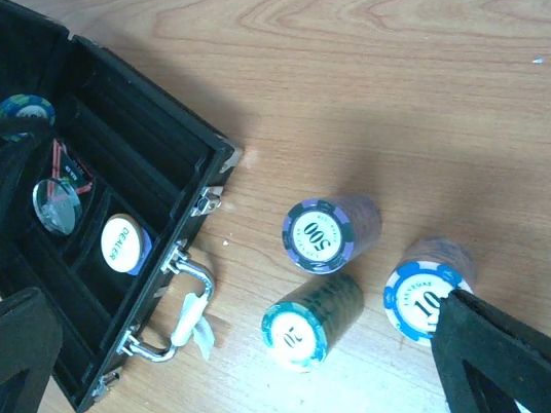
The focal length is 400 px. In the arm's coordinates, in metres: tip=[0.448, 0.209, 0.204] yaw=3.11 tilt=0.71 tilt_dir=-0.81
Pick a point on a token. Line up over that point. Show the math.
Token: pixel (326, 231)
Spot straight below the gripper: (400, 227)
Gap right in the image ~ -0.024 m
Gap up in the image ~ 0.003 m
Image right, in the arm's axes = (cos(yaw), sin(yaw)) = (cos(3.11), sin(3.11)) = (-1.000, 0.032)
Image up, in the arm's axes = (-sin(yaw), cos(yaw)) = (-0.032, -1.000)
Move = gap right * image right + gap up * image up = -0.024 * (-1.000, 0.032) + 0.003 * (-0.032, -1.000) = (0.024, -0.004) m
New position = tip + move = (0.448, 0.209) + (0.024, -0.004) = (0.472, 0.205) m
Length of the move = sqrt(0.024**2 + (-0.004)**2) = 0.024 m
Already lined up (within 0.02 m)? 0.024 >= 0.02, so no
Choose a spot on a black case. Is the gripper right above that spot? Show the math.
Black case: pixel (159, 162)
Spot straight below the gripper: (400, 227)
Gap right in the image ~ -0.191 m
Gap up in the image ~ 0.044 m
Image right, in the arm's axes = (cos(yaw), sin(yaw)) = (cos(3.11), sin(3.11)) = (-1.000, 0.032)
Image up, in the arm's axes = (-sin(yaw), cos(yaw)) = (-0.032, -1.000)
Move = gap right * image right + gap up * image up = -0.191 * (-1.000, 0.032) + 0.044 * (-0.032, -1.000) = (0.190, -0.050) m
New position = tip + move = (0.448, 0.209) + (0.190, -0.050) = (0.638, 0.159) m
Length of the move = sqrt(0.190**2 + (-0.050)**2) = 0.196 m
Lined up (within 0.02 m)? 0.196 >= 0.02, so no
